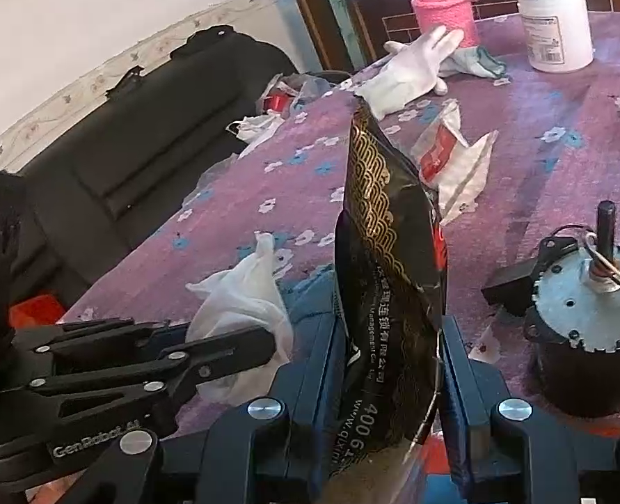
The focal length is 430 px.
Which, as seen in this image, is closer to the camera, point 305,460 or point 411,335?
point 305,460

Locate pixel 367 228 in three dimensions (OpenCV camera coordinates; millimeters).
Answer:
(14, -6, 106)

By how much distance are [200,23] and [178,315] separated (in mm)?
1502

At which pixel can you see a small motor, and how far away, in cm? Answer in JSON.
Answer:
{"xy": [598, 327], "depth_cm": 12.7}

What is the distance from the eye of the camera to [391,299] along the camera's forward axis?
101mm

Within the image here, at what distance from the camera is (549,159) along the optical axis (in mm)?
298

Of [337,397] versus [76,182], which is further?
[76,182]

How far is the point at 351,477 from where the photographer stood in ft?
0.308

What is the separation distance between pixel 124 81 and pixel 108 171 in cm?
36.3

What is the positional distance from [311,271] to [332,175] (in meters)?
0.146

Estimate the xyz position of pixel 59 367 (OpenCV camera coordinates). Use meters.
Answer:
(-0.122, 0.057, 0.175)

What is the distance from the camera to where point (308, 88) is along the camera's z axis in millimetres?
1158

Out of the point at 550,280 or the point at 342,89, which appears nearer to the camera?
the point at 550,280

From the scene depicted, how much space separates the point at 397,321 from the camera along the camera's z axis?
0.100 metres

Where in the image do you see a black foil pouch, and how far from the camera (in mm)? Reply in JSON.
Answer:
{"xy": [393, 264], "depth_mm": 102}

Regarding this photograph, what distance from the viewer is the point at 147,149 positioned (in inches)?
48.75

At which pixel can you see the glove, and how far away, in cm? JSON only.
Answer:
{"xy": [409, 72], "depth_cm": 46.2}

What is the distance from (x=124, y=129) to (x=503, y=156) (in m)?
1.186

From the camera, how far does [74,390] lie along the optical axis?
0.138 meters

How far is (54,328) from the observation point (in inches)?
7.79
